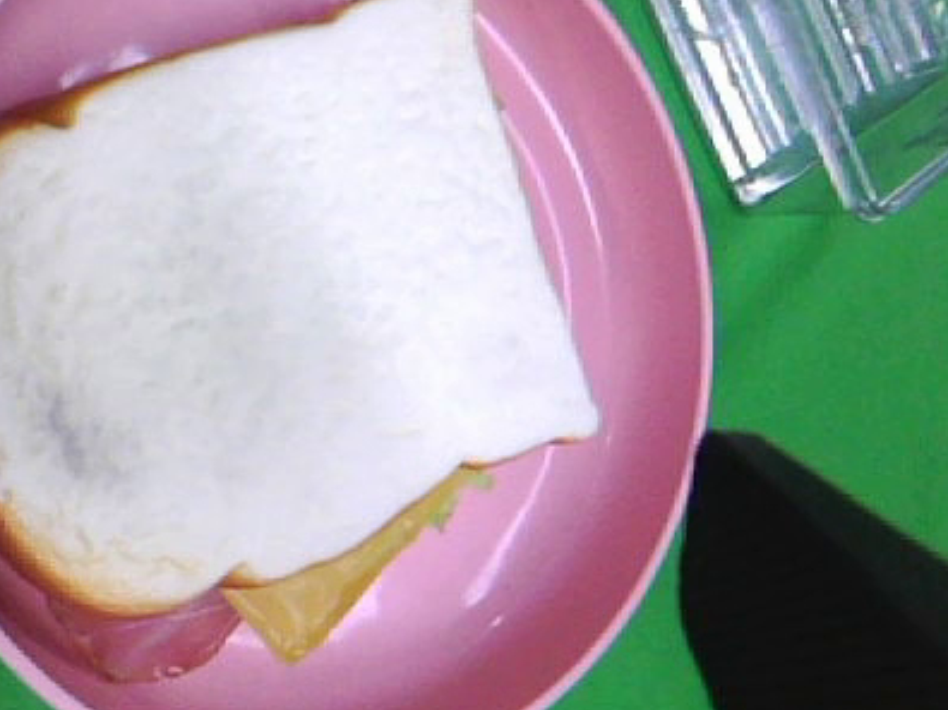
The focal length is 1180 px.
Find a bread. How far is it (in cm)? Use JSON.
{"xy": [231, 298], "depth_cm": 22.7}
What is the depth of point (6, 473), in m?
0.206
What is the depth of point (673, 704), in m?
0.332
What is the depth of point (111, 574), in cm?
21.3
